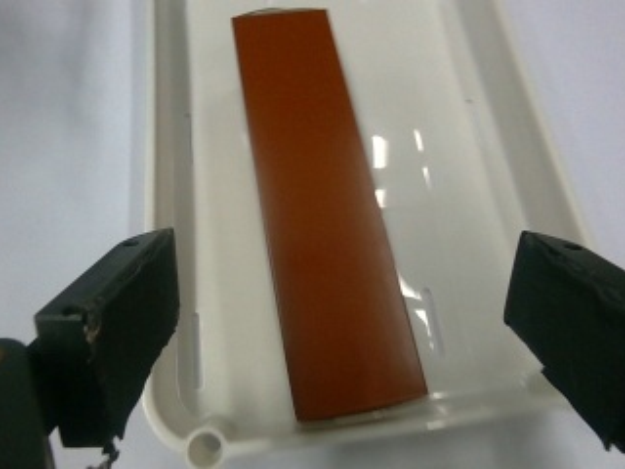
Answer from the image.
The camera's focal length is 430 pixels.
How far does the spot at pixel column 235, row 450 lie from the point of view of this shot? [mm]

157mm.

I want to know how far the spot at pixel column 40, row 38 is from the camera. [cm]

25.3cm.

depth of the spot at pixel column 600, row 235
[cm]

25.2cm.

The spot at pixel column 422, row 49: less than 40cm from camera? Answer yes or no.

Yes.

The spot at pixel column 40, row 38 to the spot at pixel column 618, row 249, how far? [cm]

36.8cm.

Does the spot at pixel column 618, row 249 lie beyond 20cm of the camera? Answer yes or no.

Yes.

